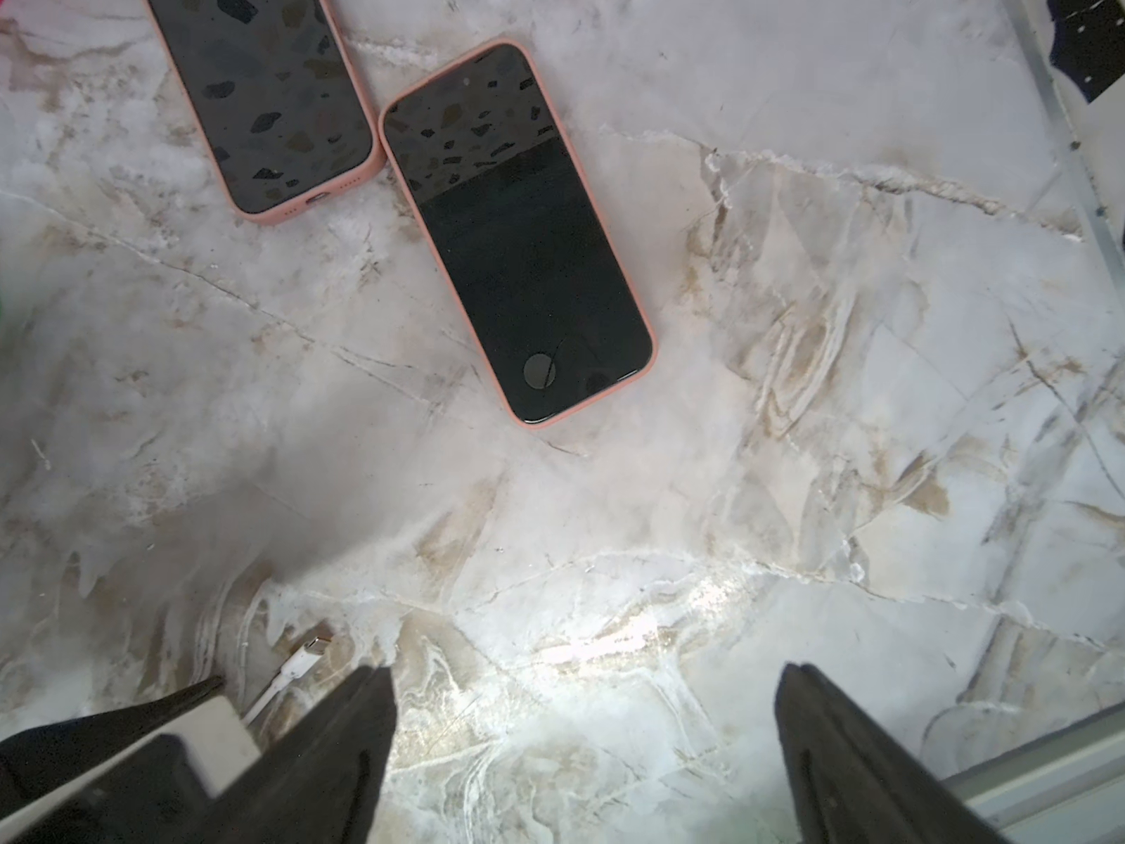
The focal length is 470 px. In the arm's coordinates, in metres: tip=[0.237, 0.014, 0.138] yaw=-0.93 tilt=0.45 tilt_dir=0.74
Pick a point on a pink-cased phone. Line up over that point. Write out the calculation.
Pink-cased phone: pixel (497, 42)
Spot straight below the gripper: (603, 530)
Error right in the picture ≈ -0.049 m
Error up in the picture ≈ 0.201 m
Picture right, in the arm's axes = (cos(yaw), sin(yaw)) = (cos(-0.93), sin(-0.93)) = (0.598, -0.802)
Picture up, in the arm's axes = (-sin(yaw), cos(yaw)) = (0.802, 0.598)
Move = error right * picture right + error up * picture up = -0.049 * (0.598, -0.802) + 0.201 * (0.802, 0.598) = (0.132, 0.159) m
New position = tip + move = (0.237, 0.014) + (0.132, 0.159) = (0.369, 0.173) m
Length of the move = sqrt(0.132^2 + 0.159^2) = 0.207 m
Already lined up (within 0.02 m)? 0.207 >= 0.02, so no
